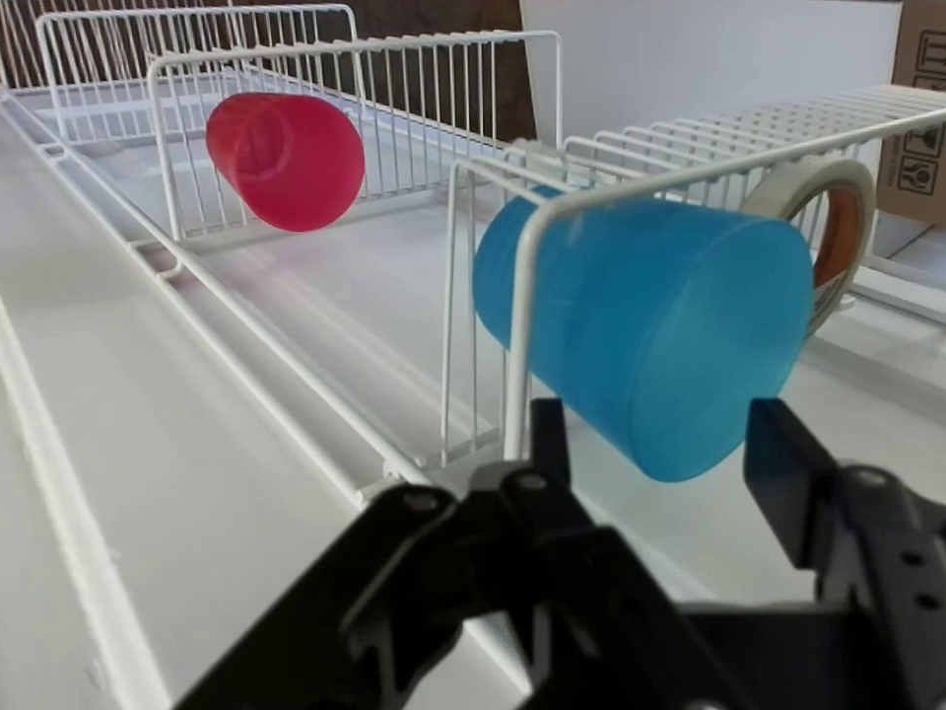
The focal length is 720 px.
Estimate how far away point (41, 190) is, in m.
0.61
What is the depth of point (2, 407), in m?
0.33
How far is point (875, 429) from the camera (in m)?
0.32
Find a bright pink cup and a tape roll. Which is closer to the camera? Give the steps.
Bright pink cup: at (281, 136), depth ≈ 43.5 cm
Tape roll: at (820, 176), depth ≈ 31.3 cm
Depths: 31.3 < 43.5
Closer: tape roll
